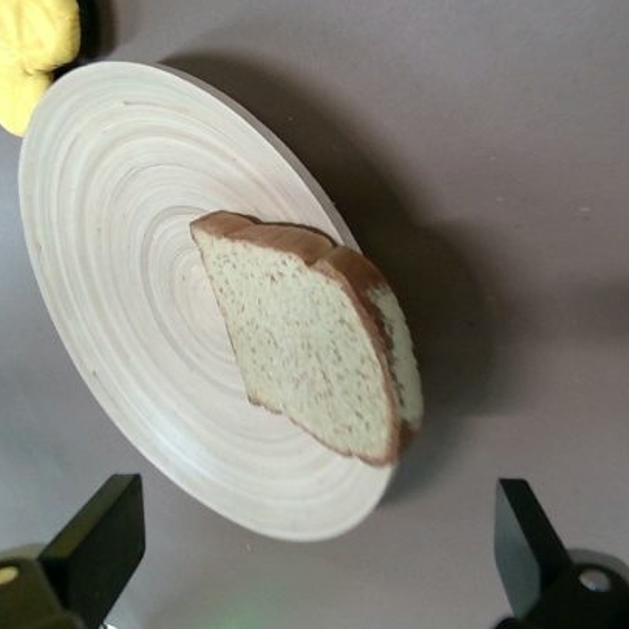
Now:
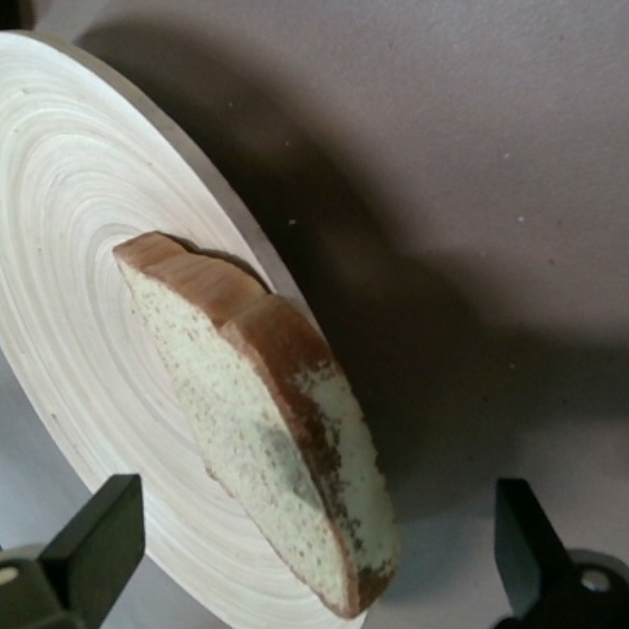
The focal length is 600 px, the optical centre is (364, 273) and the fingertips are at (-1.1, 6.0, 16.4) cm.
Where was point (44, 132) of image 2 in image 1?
[131, 134]
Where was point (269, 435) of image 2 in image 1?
[342, 335]
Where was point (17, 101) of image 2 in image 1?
[115, 110]
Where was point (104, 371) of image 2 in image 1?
[145, 331]
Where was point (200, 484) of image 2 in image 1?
[233, 421]
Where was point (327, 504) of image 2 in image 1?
[385, 372]
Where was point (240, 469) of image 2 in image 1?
[297, 379]
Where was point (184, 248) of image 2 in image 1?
[252, 221]
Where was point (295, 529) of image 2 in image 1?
[349, 407]
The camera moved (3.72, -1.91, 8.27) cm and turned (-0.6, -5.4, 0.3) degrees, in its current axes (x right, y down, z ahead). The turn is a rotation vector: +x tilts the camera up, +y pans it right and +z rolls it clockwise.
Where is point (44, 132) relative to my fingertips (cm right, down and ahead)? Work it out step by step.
In image 1: (131, 134)
Lens distortion: small
With the camera's turn undone = (131, 134) rotated by (0.6, 5.4, -0.3) degrees = (193, 133)
Shift in x = 193 - 44 = 149 px
Pixels from centre = 193 - 364 = -171 px
Depth = (focal length · move right - pixels from centre · move ahead) / shift = (600 · 3.72 - (-171) · 8.27) / 149 = (2232 - (-1414.17)) / 149 = 3646.17 / 149 = 24.5 cm
Right of the camera ≈ -13.3 cm
Down from the camera ≈ -5.8 cm
Offset = (right, down, depth) - fingertips = (-13.3, -5.8, 24.5) - (-1.1, 6.0, 16.4) = (-12.2, -11.8, 8.1) cm
If I closed now, would that point be between the fingertips? no
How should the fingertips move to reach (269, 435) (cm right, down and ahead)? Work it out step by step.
In image 1: (342, 335)
Lens distortion: small
With the camera's turn undone = (342, 335) rotated by (0.6, 5.4, -0.3) degrees = (399, 329)
Shift in x = 399 - 269 = 130 px
Pixels from centre = 399 - 364 = 35 px
Depth = (focal length · move right - pixels from centre · move ahead) / shift = (600 · 3.72 - 35 · 8.27) / 130 = (2232 - 289.45) / 130 = 1942.55 / 130 = 14.9 cm
Right of the camera = (x - centre x) · depth / focal length = (269 - 364) · 14.9 / 600 = -2.4 cm
Down from the camera = (y - centre y) · depth / focal length = (435 - 273) · 14.9 / 600 = 4.0 cm
Offset = (right, down, depth) - fingertips = (-2.4, 4.0, 14.9) - (-1.1, 6.0, 16.4) = (-1.3, -2.0, -1.5) cm
If I closed now, would that point be between the fingertips? no
